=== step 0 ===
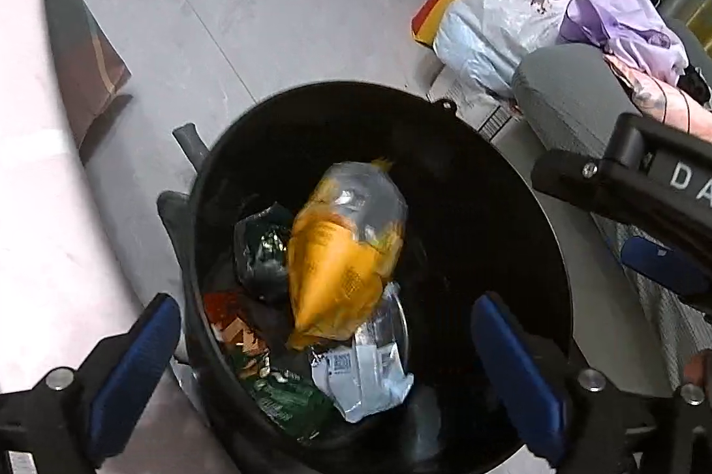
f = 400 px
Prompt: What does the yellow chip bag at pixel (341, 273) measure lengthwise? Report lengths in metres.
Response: 0.117 m

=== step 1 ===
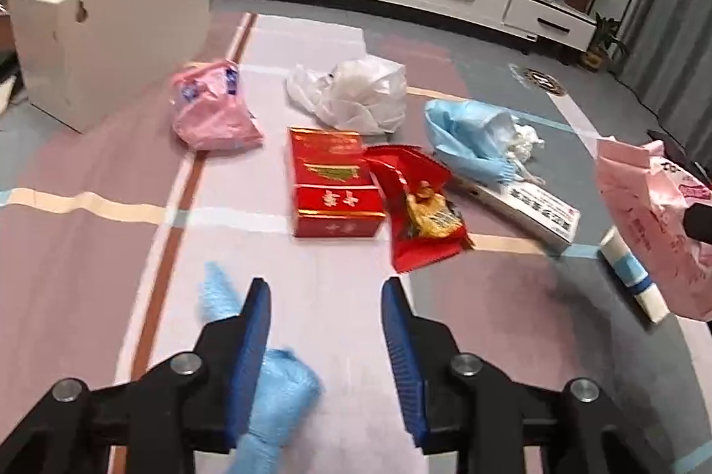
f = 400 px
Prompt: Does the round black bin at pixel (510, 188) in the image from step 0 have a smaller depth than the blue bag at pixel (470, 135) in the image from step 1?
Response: yes

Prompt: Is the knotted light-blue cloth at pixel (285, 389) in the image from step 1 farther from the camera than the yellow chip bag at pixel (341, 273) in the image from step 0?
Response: no

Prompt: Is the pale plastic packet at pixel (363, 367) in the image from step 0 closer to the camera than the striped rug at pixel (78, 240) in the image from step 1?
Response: no

